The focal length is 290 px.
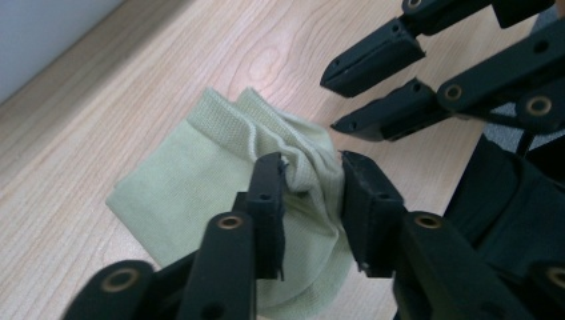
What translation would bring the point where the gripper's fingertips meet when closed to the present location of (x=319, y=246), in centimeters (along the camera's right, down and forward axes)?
(0.4, 2.4, -0.7)

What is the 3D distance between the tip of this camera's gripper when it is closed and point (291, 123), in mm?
26

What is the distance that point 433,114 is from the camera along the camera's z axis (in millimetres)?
101

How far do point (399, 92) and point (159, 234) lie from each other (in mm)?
104

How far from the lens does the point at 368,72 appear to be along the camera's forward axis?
0.122m

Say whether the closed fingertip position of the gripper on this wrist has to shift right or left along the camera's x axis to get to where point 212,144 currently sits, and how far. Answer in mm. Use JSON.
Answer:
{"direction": "left", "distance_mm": 39}

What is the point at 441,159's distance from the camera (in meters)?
0.168

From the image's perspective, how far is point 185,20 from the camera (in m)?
0.161

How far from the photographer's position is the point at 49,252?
5.03 inches

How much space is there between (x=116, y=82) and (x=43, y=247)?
84 mm

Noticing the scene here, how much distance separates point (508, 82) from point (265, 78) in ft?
0.364

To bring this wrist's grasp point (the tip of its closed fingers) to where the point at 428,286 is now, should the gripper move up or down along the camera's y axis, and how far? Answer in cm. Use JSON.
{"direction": "down", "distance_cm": 1.7}

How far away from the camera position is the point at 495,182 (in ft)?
0.804

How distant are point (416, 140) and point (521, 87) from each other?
85 millimetres

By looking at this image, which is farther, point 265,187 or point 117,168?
point 117,168

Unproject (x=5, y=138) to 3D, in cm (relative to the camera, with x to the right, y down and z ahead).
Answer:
(-13.0, -1.0, 13.5)

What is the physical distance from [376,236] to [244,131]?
0.215 ft

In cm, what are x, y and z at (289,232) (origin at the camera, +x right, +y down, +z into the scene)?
(0.3, 2.6, 10.5)

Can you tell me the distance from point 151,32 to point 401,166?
0.514 ft

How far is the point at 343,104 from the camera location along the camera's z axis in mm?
165

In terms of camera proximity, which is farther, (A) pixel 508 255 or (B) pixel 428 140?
(A) pixel 508 255

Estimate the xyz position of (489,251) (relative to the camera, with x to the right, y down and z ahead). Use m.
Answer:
(0.165, 0.072, 0.228)

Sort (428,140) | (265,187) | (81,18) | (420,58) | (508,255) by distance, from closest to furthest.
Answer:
(265,187) < (420,58) < (81,18) < (428,140) < (508,255)

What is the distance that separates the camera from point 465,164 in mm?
170

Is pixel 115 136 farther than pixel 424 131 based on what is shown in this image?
No

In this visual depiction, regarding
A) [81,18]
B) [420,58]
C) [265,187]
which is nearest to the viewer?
[265,187]

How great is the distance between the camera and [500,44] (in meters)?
0.194
